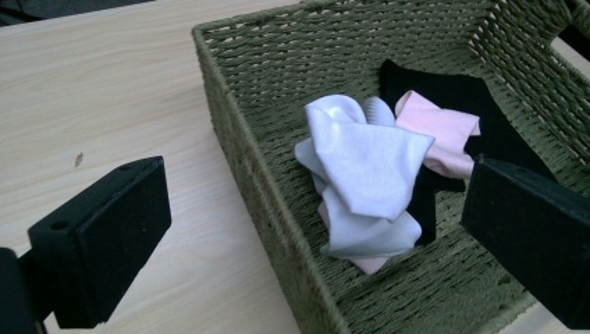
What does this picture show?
It shows an open woven basket holding several crumpled pieces of cloth on a pale wooden surface, with my black gripper fingers at the sides.
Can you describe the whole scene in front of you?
A green woven basket sits on a light wood-grain surface. Inside it are crumpled pieces of fabric in pale bluish-white, pink and black. The two black fingers of my gripper reach in from the left and right edges.
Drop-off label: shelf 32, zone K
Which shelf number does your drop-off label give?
Shelf 32
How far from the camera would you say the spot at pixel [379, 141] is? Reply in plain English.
It's 228 millimetres away.
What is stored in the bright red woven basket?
The basket is green, not red; it holds cloths.
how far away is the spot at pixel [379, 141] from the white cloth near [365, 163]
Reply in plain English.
approx 22 millimetres
